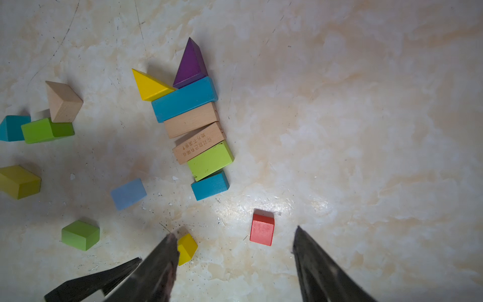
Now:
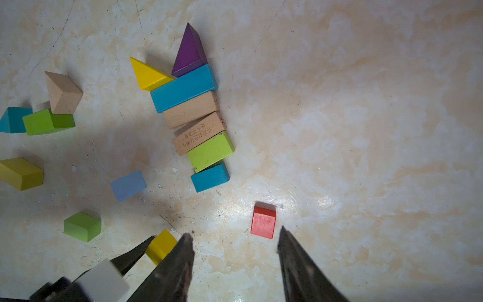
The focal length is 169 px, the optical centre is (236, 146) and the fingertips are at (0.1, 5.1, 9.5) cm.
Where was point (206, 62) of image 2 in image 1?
[206, 74]
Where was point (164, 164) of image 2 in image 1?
[164, 173]
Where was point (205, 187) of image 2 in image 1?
[205, 195]
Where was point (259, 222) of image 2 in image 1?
[258, 229]
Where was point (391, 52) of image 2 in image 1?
[382, 68]
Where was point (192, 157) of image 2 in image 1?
[192, 166]
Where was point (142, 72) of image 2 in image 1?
[143, 83]
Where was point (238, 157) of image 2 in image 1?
[237, 166]
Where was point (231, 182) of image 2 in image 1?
[230, 190]
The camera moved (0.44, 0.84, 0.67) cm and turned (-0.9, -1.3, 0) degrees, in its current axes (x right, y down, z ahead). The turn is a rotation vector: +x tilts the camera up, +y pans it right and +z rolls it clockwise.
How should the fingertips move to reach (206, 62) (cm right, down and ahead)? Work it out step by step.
Same point in image 1: (206, 74)
Lens distortion: small
Without the rotation = (206, 74) rotated by (0.9, 1.3, 0) degrees = (210, 71)
Disparity in y = 71 - 62 = 9 px, too small to triangulate
Depth ≈ 21.8 cm
Right of the camera ≈ -3.9 cm
Down from the camera ≈ -10.1 cm
Offset = (right, down, depth) - fingertips = (-3.9, -10.1, 21.8) - (0.1, 5.1, 9.5) = (-4.0, -15.2, 12.3) cm
Would the fingertips close on that exact spot? no
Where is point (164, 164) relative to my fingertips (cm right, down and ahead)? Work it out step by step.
Same point in image 1: (164, 173)
Lens distortion: small
Without the rotation = (164, 173) rotated by (0.9, 1.3, 0) degrees = (169, 170)
Disparity in y = 170 - 164 = 6 px, too small to triangulate
Depth ≈ 26.3 cm
Right of the camera ≈ -11.3 cm
Down from the camera ≈ 2.6 cm
Offset = (right, down, depth) - fingertips = (-11.3, 2.6, 26.3) - (0.1, 5.1, 9.5) = (-11.4, -2.5, 16.8) cm
Would the fingertips close on that exact spot? no
